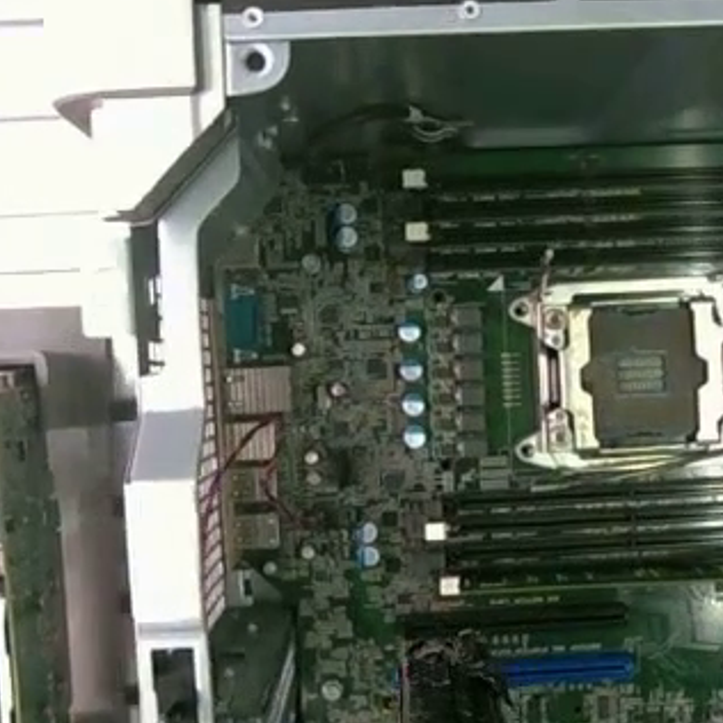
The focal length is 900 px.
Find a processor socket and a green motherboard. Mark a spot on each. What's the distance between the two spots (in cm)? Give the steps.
Processor socket: pixel (641, 358), depth ~ 35.8 cm
Green motherboard: pixel (721, 563), depth ~ 35.7 cm
Offset in the image plane ~ 8.8 cm
Depth offset = 35.8 - 35.7 = 0.1 cm
Distance = sqrt(offset in the image plane**2 + depth offset**2) = sqrt(8.8**2 + 0.1**2) = 8.8 cm
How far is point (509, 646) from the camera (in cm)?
36.2
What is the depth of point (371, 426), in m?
0.358
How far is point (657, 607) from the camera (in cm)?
36.4
